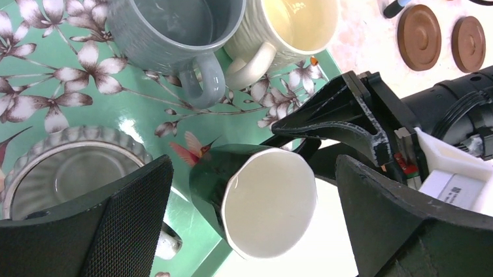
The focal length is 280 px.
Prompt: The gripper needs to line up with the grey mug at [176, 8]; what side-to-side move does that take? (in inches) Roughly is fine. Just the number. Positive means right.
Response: -3

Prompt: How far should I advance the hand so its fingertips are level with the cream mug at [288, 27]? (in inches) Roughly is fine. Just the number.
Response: 9

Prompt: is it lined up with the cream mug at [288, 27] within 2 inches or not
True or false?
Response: false

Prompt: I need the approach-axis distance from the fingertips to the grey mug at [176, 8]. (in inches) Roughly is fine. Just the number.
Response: 7

